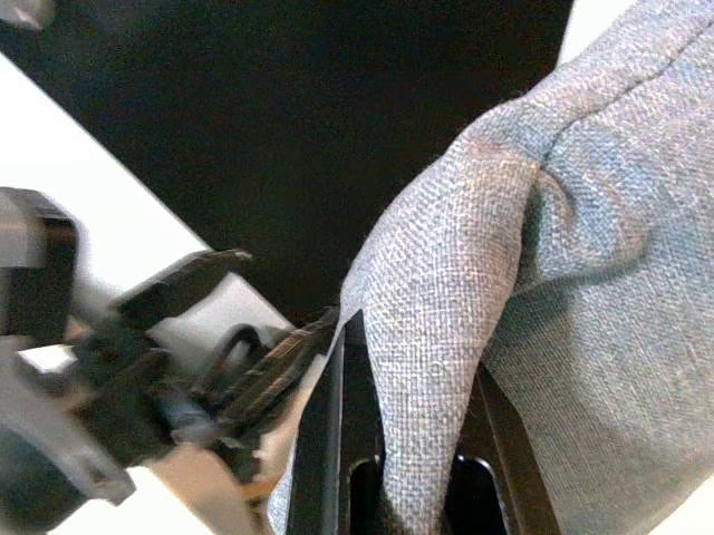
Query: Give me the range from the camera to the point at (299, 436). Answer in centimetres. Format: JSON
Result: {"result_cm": 7.0}
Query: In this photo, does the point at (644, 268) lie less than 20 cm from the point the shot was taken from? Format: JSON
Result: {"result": true}
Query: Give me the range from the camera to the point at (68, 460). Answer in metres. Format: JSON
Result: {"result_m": 0.140}
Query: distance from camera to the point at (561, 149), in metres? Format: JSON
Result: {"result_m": 0.078}
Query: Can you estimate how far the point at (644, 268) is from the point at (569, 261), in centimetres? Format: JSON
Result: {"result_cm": 1.7}
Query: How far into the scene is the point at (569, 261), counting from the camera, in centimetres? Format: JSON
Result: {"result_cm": 8.0}
